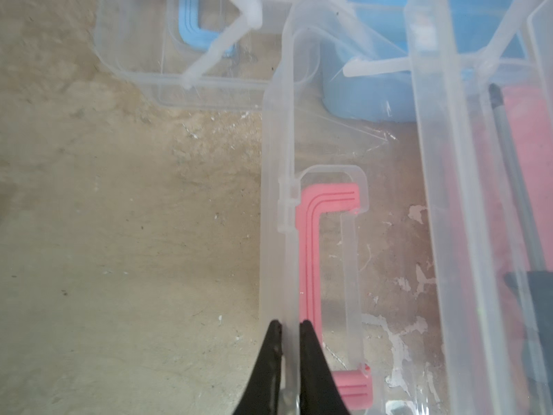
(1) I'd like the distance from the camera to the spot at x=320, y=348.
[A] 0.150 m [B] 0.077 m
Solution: [B]
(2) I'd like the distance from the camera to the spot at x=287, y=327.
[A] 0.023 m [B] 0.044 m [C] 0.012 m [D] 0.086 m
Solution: [D]
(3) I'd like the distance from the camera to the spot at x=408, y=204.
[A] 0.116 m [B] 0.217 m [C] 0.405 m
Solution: [B]
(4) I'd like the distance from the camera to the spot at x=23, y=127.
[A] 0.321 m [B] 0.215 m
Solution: [B]
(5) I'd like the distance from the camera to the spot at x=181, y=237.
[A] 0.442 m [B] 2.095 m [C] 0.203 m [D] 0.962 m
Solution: [C]
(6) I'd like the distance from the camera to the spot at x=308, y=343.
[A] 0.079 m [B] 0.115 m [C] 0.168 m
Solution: [A]
